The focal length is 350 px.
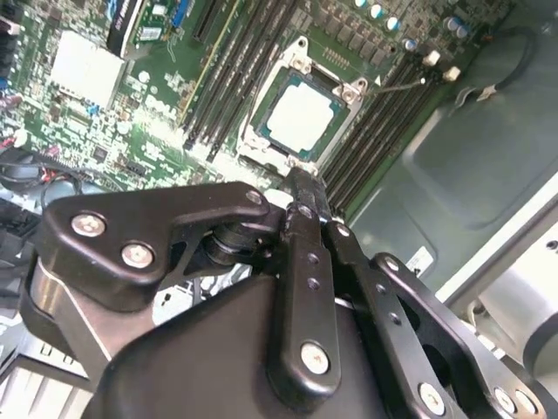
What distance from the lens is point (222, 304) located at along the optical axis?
0.073 metres

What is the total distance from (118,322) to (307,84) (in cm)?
24.2

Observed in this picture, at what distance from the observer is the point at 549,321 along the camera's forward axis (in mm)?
293

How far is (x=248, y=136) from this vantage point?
287mm

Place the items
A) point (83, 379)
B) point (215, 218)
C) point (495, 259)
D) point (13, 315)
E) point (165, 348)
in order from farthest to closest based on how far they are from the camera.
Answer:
point (83, 379) → point (13, 315) → point (495, 259) → point (215, 218) → point (165, 348)

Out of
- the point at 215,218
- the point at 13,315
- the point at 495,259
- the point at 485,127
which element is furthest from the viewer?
the point at 13,315

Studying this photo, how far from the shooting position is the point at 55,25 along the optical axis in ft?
0.825

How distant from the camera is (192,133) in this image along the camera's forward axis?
0.926 ft

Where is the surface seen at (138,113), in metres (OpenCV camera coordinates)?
(-0.115, -0.077, 0.283)

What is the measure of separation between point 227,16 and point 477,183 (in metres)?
0.206

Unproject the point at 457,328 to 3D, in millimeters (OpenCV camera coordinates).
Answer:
(52, 35, 100)

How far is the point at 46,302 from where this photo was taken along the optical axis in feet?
0.231

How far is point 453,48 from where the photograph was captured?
0.862 ft

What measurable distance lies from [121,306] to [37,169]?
297mm

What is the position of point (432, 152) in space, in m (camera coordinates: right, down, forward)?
(0.120, -0.043, 0.266)

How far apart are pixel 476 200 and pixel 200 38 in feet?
0.708

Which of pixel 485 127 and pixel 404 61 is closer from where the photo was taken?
pixel 485 127

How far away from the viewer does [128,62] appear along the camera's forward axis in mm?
266

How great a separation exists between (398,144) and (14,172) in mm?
332

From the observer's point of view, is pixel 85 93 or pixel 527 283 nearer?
pixel 85 93

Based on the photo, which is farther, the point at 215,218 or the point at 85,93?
the point at 85,93

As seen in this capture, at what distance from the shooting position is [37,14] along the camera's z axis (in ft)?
0.821

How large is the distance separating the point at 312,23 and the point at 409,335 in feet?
0.790
